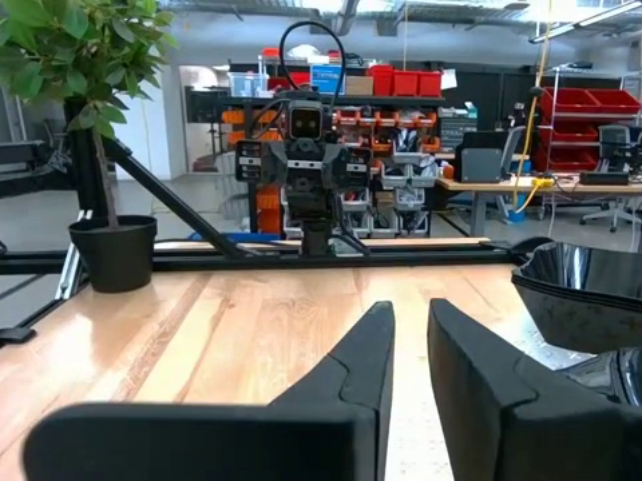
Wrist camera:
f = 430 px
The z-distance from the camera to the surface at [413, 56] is 501 centimeters.
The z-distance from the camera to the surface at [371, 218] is 246 centimeters.
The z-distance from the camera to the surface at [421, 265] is 78 centimeters.
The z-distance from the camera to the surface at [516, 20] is 476 centimeters.
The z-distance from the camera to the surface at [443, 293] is 65 centimeters.
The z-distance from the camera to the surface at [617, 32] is 459 centimeters.
